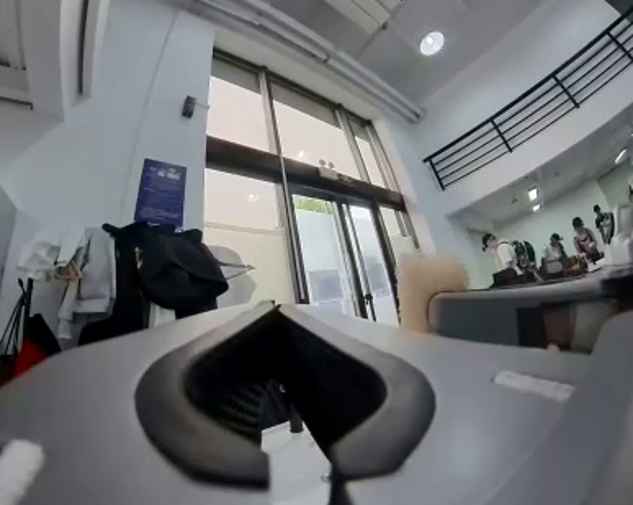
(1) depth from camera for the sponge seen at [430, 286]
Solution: 156 mm.
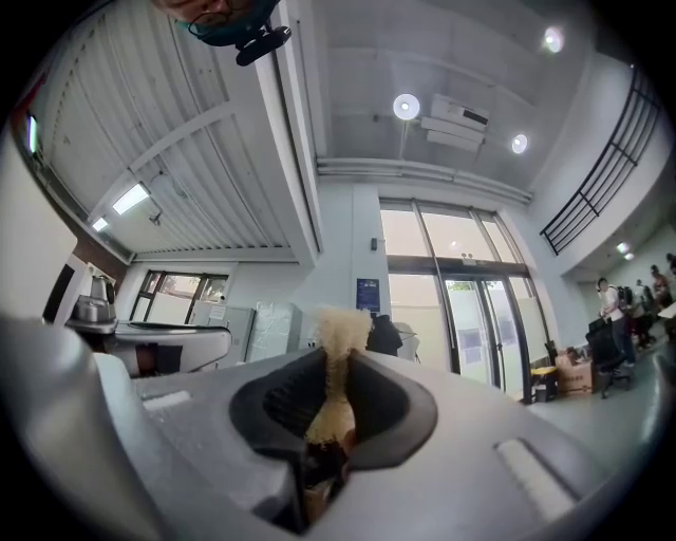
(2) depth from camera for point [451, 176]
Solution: 3171 mm.
